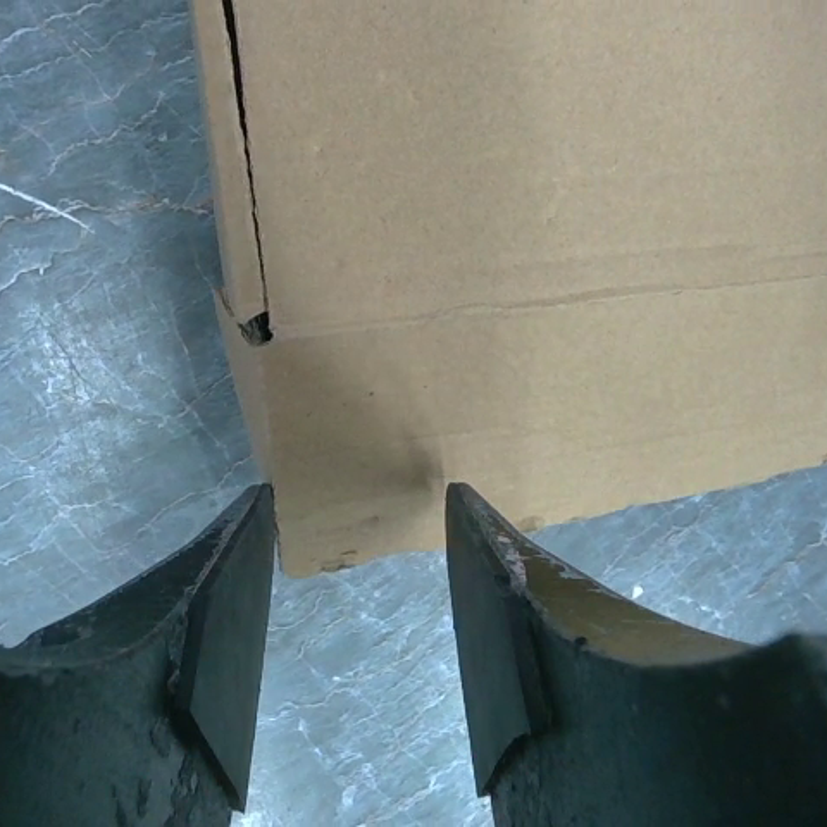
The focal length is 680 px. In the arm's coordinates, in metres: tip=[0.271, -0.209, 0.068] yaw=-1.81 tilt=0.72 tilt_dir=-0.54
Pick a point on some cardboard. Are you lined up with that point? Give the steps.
Cardboard: at (565, 257)
Going straight down, the gripper lands at: (351, 497)
Error right in the image: about 0.046 m
Error up in the image: about 0.052 m
Image right, in the arm's axes = (cos(yaw), sin(yaw)) = (cos(-1.81), sin(-1.81)) = (-0.237, -0.972)
Image up, in the arm's axes = (-sin(yaw), cos(yaw)) = (0.972, -0.237)
Move = error right * image right + error up * image up = 0.046 * (-0.237, -0.972) + 0.052 * (0.972, -0.237) = (0.040, -0.057) m
Goal = tip + move = (0.271, -0.209) + (0.040, -0.057) = (0.311, -0.266) m
Distance to move = sqrt(0.040^2 + (-0.057)^2) = 0.070 m
Lined up (within 0.02 m)? 0.070 >= 0.02, so no
